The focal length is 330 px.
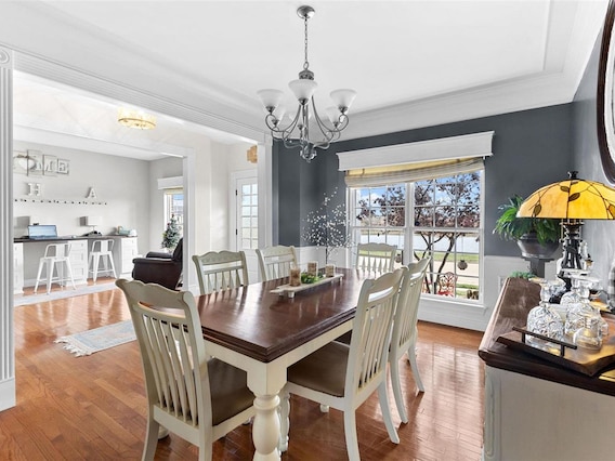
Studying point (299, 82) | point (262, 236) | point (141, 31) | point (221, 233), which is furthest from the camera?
point (221, 233)

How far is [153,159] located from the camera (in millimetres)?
8344

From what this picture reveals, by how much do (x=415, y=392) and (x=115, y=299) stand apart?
5004 mm

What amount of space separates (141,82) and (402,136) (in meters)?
3.04

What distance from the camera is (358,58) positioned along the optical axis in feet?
9.56

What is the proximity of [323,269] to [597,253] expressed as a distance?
6.85ft

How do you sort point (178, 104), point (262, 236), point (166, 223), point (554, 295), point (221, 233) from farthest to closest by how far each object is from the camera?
point (166, 223) → point (221, 233) → point (262, 236) → point (178, 104) → point (554, 295)

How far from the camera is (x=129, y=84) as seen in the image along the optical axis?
3.09m

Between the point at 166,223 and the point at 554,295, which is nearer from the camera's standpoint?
the point at 554,295

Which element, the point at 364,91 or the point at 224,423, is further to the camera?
the point at 364,91

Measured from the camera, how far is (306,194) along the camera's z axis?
482 centimetres

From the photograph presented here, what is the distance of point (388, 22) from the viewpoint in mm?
2367

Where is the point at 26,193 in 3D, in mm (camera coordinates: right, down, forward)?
(-5427, -723, 6566)

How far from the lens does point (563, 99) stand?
3.18 m

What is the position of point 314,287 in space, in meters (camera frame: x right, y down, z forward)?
(0.06, 0.43, 2.48)

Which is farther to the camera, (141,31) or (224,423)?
(141,31)

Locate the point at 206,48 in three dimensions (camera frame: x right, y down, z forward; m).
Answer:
(-0.86, -1.55, 2.81)

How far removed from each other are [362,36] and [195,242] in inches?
177

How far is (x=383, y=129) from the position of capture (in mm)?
4346

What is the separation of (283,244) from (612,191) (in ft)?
12.9

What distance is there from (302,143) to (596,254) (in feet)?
7.49

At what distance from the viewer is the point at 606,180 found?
1772 mm

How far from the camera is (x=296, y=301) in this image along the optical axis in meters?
2.09
